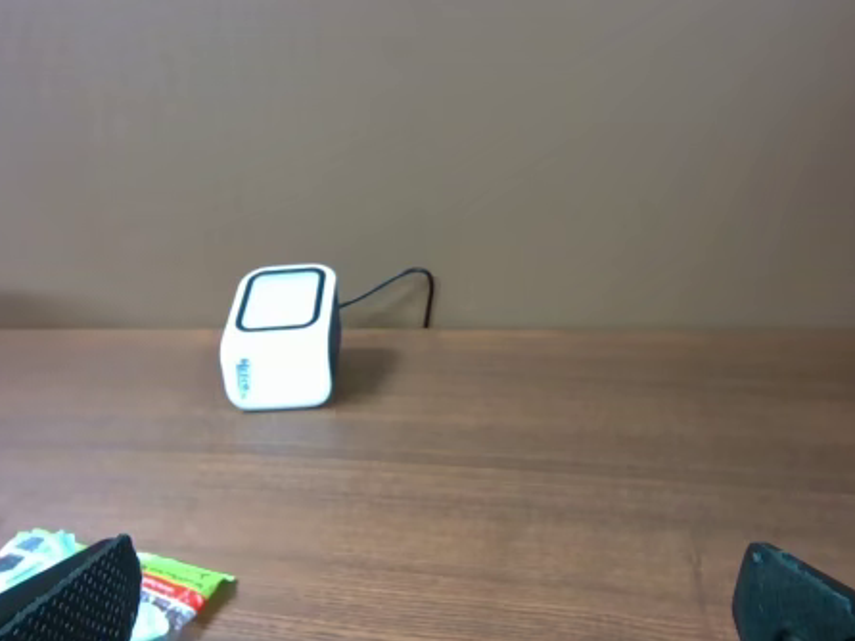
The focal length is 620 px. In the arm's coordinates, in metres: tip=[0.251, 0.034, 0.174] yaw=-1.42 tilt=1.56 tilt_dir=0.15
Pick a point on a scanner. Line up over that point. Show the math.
Scanner: at (284, 340)
Where the gripper would land: below the picture
Error right in the picture ≈ -0.132 m
Error up in the picture ≈ 0.381 m
Picture right, in the arm's axes = (cos(yaw), sin(yaw)) = (cos(-1.42), sin(-1.42)) = (0.150, -0.989)
Picture up, in the arm's axes = (-sin(yaw), cos(yaw)) = (0.989, 0.150)
Move = error right × picture right + error up × picture up = -0.132 × (0.150, -0.989) + 0.381 × (0.989, 0.150) = (0.357, 0.188) m
Target = tip + move = (0.251, 0.034) + (0.357, 0.188) = (0.608, 0.222) m
Distance to move = √(0.357² + 0.188²) = 0.403 m
Lined up to begin with (within 0.02 m)? 0.403 ≥ 0.02, so no
